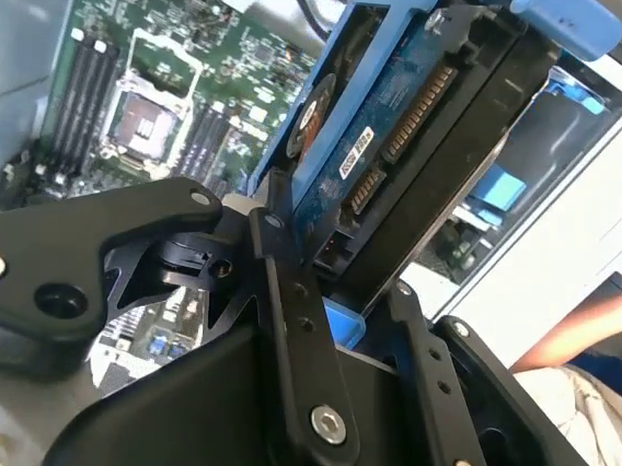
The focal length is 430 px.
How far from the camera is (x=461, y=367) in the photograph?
10.5 cm

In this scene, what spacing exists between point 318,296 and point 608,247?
616 mm

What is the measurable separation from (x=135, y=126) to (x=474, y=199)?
13.12 inches

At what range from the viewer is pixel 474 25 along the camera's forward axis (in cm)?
8.8

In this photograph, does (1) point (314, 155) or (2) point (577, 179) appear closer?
(1) point (314, 155)

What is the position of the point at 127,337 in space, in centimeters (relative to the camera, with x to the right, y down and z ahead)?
(-17.7, 10.1, 41.1)

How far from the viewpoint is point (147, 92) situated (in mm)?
419

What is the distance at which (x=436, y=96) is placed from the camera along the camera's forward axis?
0.095 metres

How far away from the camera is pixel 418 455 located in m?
0.072

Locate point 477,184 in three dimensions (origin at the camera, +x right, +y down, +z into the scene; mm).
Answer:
(136, -40, 353)

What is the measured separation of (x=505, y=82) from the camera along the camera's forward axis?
0.089 m

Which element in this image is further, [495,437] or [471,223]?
[471,223]

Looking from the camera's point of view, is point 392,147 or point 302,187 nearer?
point 392,147

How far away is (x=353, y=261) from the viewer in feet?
0.356

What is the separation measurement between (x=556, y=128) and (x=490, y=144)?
0.312 m

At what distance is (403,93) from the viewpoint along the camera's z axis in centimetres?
10.3

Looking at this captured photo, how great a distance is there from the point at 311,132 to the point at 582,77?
0.795 ft

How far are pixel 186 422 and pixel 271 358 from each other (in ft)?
0.057

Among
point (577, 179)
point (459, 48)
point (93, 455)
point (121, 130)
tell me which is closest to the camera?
point (93, 455)

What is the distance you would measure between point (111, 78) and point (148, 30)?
2.36 inches

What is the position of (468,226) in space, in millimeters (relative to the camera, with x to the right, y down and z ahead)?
(137, -5, 379)

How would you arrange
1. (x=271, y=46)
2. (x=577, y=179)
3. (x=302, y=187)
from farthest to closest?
(x=271, y=46), (x=577, y=179), (x=302, y=187)

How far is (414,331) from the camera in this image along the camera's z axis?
98 millimetres
